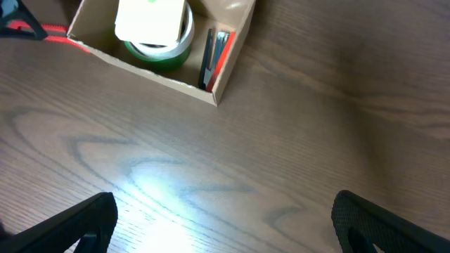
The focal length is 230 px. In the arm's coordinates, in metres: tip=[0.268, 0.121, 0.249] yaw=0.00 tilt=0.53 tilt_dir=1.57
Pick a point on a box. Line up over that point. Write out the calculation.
Box: pixel (219, 14)
Where the gripper would land: (223, 165)
Error right in the picture ≈ -0.009 m
Error up in the picture ≈ 0.231 m
Picture right, in the arm's axes = (cos(yaw), sin(yaw)) = (cos(0.00), sin(0.00)) = (1.000, 0.000)
Picture up, in the arm's axes = (-sin(yaw), cos(yaw)) = (0.000, 1.000)
Move = error right * picture right + error up * picture up = -0.009 * (1.000, 0.000) + 0.231 * (0.000, 1.000) = (-0.009, 0.231) m
New position = tip + move = (0.268, 0.121) + (-0.009, 0.231) = (0.259, 0.352) m
Distance to move = sqrt((-0.009)^2 + 0.231^2) = 0.231 m
Lined up before moving (within 0.02 m)? 0.231 >= 0.02, so no
